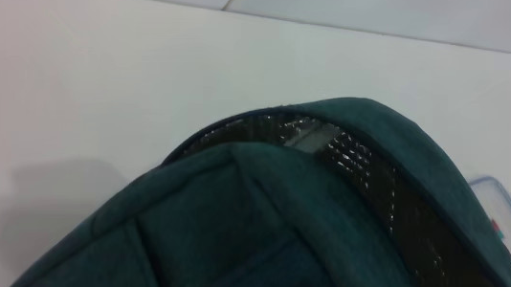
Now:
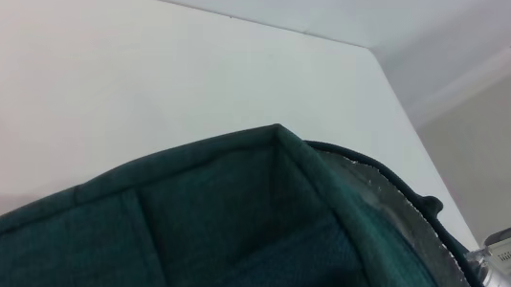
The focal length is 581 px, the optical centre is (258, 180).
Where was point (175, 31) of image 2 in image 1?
[330, 52]
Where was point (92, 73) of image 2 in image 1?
[259, 98]
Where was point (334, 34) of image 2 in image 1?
[487, 44]
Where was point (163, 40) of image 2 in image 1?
[319, 63]
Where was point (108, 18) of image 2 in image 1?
[271, 46]
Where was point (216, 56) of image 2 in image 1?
[369, 75]
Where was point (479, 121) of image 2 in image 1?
out of view
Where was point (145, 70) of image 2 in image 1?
[305, 92]
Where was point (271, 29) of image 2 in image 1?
[421, 43]
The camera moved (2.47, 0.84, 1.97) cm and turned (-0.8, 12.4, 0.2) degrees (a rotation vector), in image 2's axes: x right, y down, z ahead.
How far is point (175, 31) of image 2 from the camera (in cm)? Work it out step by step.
In image 1: (330, 52)
Lens distortion: small
Without the rotation = (330, 52) rotated by (0.8, -12.4, -0.2) degrees = (203, 44)
Disparity in x = 203 - 175 = 28 px
Pixels from centre = 203 - 258 = -55 px
Depth = (focal length * move right - pixels from centre * move ahead) / disparity = (581 * 2.47 - (-55) * 1.97) / 28 = (1435.07 - (-108.35)) / 28 = 1543.42 / 28 = 55.1 cm
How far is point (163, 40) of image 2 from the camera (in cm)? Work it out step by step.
In image 1: (319, 63)
Lens distortion: small
Without the rotation = (319, 63) rotated by (0.8, -12.4, -0.2) degrees = (192, 54)
Disparity in x = 192 - 163 = 29 px
Pixels from centre = 192 - 258 = -66 px
Depth = (focal length * move right - pixels from centre * move ahead) / disparity = (581 * 2.47 - (-66) * 1.97) / 29 = (1435.07 - (-130.02)) / 29 = 1565.09 / 29 = 54.0 cm
